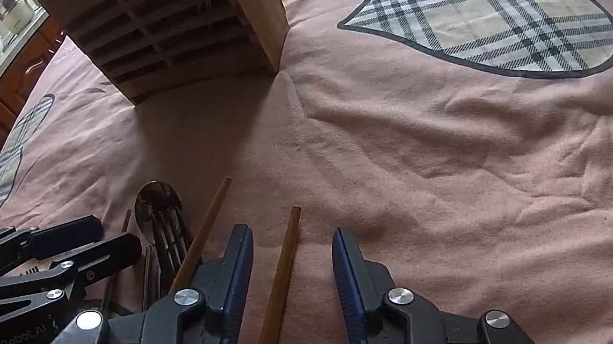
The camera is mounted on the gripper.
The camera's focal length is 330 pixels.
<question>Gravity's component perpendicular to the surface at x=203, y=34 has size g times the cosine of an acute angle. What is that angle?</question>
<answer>About 89°</answer>
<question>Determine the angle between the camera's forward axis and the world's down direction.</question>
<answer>About 38°</answer>
